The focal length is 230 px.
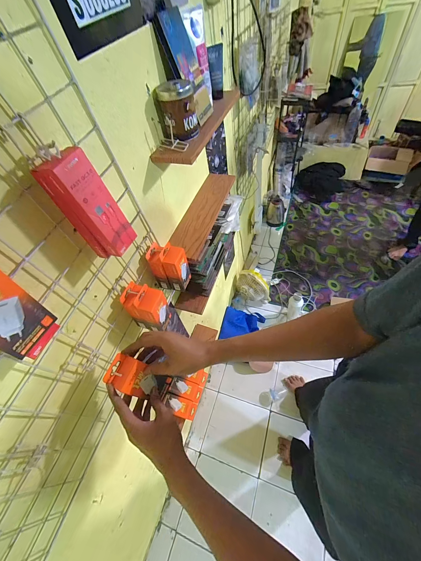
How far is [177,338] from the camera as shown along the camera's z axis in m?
0.415

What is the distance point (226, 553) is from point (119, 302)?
421 millimetres

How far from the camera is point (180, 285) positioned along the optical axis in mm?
600

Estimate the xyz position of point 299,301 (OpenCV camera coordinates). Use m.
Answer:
(0.513, 0.122, 1.351)

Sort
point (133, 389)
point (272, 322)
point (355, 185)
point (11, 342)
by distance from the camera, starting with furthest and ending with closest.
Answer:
point (355, 185)
point (272, 322)
point (133, 389)
point (11, 342)

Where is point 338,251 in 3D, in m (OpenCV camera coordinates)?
(0.991, -0.221, 1.818)

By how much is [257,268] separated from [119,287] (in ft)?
4.674

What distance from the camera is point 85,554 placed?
79.4cm

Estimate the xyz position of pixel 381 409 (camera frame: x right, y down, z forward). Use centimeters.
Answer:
(19.9, 15.1, 27.3)

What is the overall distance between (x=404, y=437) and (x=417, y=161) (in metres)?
1.623

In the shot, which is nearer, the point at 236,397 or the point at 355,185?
the point at 236,397

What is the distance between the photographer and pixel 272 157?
2082 mm

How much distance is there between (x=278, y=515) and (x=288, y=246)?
1621 mm

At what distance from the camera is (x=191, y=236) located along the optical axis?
0.653 m

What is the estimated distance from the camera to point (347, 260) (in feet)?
5.791

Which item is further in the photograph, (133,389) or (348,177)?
(348,177)

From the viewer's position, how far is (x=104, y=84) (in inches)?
14.69

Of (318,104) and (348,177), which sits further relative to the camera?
(348,177)

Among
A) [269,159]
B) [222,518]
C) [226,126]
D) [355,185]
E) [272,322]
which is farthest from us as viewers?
[355,185]

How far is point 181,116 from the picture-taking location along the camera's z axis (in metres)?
0.488

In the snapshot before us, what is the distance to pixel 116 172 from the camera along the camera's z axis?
16.95 inches

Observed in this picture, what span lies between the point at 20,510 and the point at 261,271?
1.642 m

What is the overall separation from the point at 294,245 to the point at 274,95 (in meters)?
1.022
